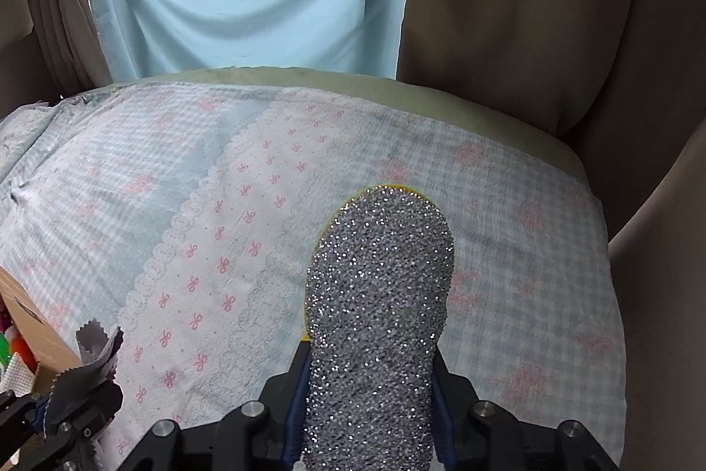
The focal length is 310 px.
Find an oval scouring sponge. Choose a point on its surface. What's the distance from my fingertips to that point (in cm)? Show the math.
Where the fingertips would meet: pixel (367, 358), depth ≈ 12.9 cm
Oval scouring sponge: pixel (379, 331), depth ≈ 9.5 cm
Ahead = object depth - fingertip depth = 9.5 - 12.9 = -3.4 cm
Right of the fingertips ≈ 0.3 cm
Down from the fingertips ≈ -1.8 cm
Straight-line distance = √(ahead² + right² + down²) = √((-3.4)² + 0.3² + (-1.8)²) = 3.9 cm
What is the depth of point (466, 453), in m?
0.06
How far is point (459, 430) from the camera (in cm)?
7.0
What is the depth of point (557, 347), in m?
0.25
